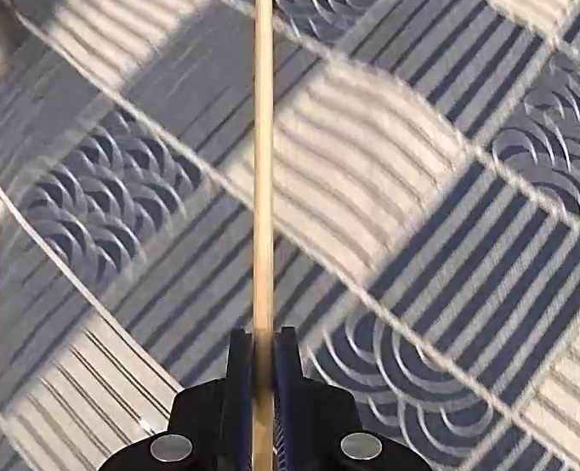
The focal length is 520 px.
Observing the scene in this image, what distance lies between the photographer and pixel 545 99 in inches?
7.98

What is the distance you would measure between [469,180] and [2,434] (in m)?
0.23

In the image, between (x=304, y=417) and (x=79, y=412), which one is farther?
(x=79, y=412)

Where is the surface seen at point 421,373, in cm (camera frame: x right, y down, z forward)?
(4.8, 5.0, 18.2)

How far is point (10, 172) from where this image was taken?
23.7 cm

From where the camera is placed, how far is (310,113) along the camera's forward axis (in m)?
0.22

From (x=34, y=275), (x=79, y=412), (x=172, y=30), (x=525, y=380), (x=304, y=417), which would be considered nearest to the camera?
(x=304, y=417)

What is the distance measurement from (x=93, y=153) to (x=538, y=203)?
0.645 feet

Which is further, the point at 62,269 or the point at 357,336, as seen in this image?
the point at 62,269

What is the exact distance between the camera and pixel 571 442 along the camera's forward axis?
0.541ft

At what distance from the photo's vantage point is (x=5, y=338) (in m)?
0.21

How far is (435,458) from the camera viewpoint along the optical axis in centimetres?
17.3

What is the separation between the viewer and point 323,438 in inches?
3.39

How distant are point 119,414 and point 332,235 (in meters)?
0.11

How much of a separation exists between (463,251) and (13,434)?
0.676 ft

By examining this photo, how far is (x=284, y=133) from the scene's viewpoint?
0.22 metres

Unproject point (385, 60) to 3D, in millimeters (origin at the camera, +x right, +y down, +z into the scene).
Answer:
(43, -76, 219)

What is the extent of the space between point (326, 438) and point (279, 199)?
0.13m

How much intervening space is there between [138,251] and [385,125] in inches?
4.55

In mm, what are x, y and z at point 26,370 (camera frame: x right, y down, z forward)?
(-116, 61, 206)

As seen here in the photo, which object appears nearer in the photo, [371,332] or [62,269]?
[371,332]

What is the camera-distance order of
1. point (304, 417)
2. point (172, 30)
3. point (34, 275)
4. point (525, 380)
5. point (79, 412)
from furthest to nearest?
point (172, 30) → point (34, 275) → point (79, 412) → point (525, 380) → point (304, 417)

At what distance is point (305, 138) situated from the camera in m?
0.21
